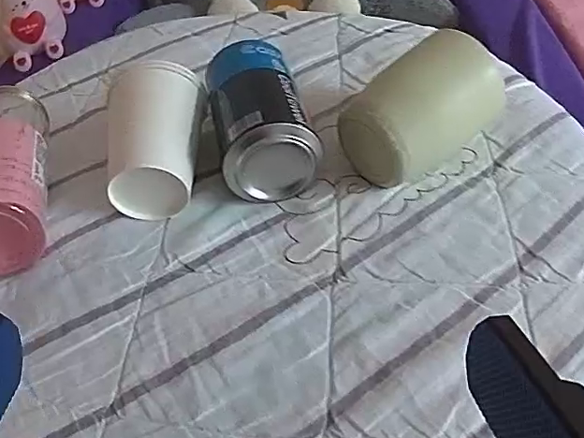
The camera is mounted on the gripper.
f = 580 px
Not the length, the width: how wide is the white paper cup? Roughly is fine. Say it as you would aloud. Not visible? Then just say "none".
Six centimetres
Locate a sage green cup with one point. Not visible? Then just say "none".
(419,107)
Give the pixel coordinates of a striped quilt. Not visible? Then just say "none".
(251,363)
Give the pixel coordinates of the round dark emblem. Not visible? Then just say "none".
none
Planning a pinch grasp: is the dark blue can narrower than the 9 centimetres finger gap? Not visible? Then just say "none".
Yep
